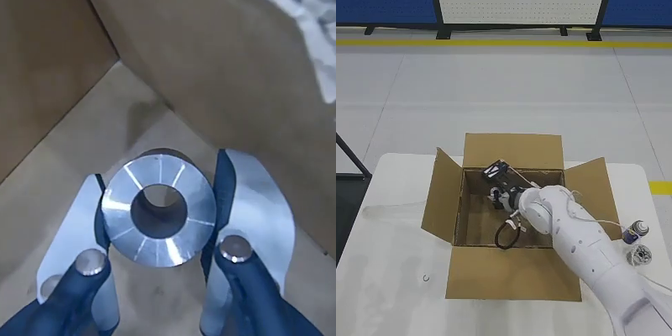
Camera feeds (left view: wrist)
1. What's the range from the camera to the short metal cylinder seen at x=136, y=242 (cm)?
10.8 centimeters
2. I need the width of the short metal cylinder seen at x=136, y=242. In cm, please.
3.7 centimeters
